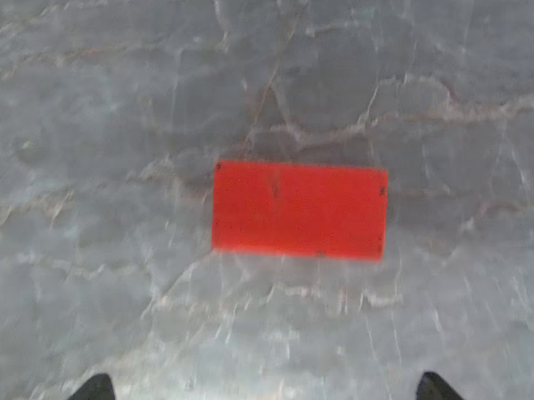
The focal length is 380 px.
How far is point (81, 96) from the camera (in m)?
0.149
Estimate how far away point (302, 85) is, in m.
0.147
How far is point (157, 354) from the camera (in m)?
0.151
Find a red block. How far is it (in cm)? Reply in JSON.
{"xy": [299, 209], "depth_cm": 13.3}
